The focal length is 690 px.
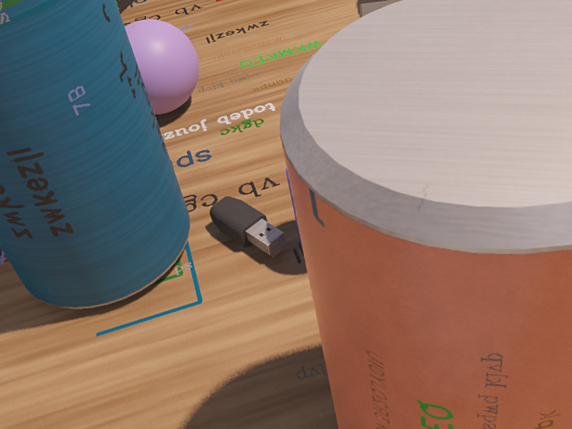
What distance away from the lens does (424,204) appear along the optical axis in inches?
3.78

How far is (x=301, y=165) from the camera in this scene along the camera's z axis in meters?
0.11

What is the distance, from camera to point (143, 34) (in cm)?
29.8

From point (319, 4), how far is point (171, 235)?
19.8 cm

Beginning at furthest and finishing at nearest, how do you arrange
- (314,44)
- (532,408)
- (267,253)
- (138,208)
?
(314,44) → (267,253) → (138,208) → (532,408)

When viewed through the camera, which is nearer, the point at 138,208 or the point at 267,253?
the point at 138,208

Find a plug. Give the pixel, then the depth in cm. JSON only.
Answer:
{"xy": [247, 225], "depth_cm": 24.5}

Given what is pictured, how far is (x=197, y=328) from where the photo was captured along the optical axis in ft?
0.75

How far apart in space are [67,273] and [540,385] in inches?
6.26

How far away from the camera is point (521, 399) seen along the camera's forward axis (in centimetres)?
11.7

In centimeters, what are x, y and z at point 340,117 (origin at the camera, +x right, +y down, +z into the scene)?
(0.9, -1.6, 11.3)

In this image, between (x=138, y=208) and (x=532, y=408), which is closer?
(x=532, y=408)

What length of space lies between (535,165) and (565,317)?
0.077 ft

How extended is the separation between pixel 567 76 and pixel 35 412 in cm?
18.1

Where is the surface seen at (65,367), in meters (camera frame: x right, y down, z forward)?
(-0.072, 0.050, 0.224)

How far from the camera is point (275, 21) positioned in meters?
0.38

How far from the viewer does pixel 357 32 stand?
133mm

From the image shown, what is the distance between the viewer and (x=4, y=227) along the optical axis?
0.21m
